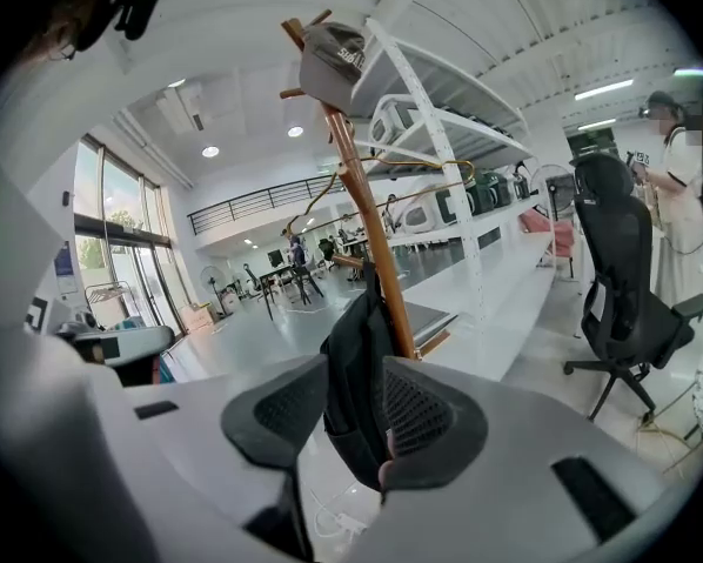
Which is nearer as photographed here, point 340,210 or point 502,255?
point 502,255

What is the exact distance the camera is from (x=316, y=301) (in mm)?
2941

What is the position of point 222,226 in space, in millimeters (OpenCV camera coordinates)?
(-4387, -1823, 5102)

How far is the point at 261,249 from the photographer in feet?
18.876

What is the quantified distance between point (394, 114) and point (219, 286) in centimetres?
548.8

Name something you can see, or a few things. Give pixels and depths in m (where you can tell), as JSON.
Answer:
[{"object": "cap", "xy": [333, 59]}, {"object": "coat rack", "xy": [379, 238], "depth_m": 0.296}]

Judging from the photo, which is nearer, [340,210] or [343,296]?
[343,296]

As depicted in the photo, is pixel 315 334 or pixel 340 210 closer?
pixel 315 334

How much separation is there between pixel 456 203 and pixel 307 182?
6.709 m

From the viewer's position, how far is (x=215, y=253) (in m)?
5.160

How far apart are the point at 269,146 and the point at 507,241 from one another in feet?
23.204

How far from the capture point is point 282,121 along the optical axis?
13.182 feet

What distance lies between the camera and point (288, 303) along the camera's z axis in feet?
10.944

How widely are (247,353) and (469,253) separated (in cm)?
245.8

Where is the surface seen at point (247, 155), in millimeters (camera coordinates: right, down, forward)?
(-3681, -4335, 4834)

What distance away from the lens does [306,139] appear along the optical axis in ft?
16.841

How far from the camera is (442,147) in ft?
1.402

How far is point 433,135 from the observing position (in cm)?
42.5
